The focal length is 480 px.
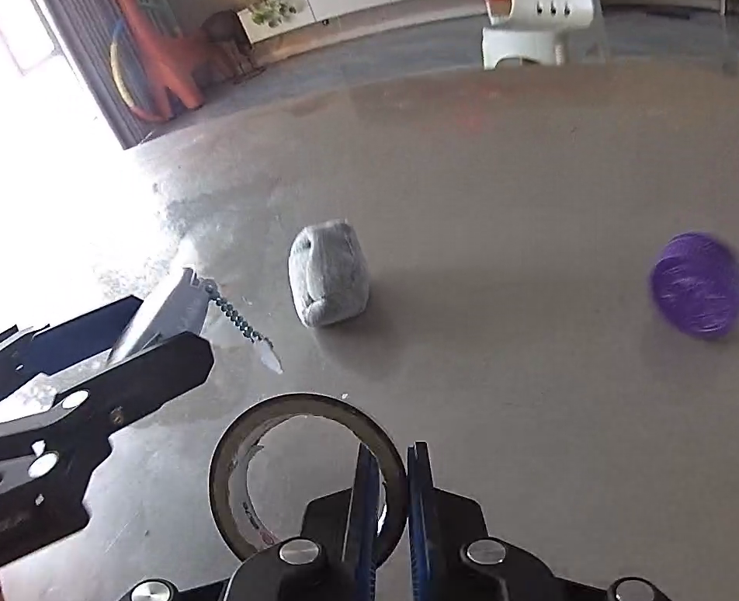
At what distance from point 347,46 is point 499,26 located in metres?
1.629

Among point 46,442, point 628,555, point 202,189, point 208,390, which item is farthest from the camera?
point 202,189

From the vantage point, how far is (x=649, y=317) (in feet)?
0.722

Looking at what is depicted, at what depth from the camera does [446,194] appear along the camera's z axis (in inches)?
13.83

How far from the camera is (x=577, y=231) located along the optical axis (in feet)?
0.922

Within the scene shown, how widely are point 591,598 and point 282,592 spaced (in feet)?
0.171

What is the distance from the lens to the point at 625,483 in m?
0.167

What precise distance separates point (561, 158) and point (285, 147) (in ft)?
1.009

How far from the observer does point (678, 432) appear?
17.3 cm

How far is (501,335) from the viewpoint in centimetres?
24.3

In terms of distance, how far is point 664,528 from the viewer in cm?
14.7

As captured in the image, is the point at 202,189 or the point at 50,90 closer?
the point at 202,189

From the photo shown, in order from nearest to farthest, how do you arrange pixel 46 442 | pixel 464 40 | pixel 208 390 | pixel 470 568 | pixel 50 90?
pixel 470 568, pixel 46 442, pixel 208 390, pixel 464 40, pixel 50 90

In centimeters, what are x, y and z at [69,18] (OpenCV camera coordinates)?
(-167.4, -161.0, 190.9)

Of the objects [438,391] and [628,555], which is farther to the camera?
[438,391]

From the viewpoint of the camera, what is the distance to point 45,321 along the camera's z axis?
444 millimetres

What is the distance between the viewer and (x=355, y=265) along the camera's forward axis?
261 mm

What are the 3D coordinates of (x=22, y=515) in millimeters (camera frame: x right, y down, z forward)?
(-94, 54, 92)

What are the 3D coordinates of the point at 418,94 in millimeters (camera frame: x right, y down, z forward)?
(54, -240, 514)

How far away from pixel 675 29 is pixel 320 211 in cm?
233.8

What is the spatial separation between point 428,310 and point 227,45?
3134 mm

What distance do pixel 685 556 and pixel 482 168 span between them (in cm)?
30.8
